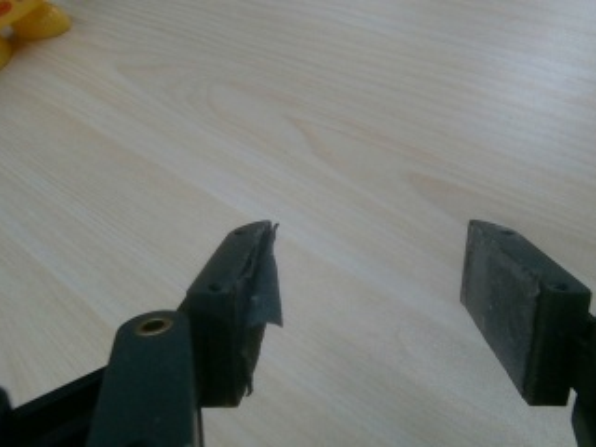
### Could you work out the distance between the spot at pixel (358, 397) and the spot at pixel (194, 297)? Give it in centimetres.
approximately 10.8 cm

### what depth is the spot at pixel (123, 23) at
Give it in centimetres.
approximately 35.5 cm

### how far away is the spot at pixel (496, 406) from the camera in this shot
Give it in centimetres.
approximately 14.3 cm

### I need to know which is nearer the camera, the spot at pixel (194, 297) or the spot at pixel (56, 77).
the spot at pixel (194, 297)

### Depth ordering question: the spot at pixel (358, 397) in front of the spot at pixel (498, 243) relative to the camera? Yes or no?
no

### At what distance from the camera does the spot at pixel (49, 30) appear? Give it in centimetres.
approximately 35.3 cm

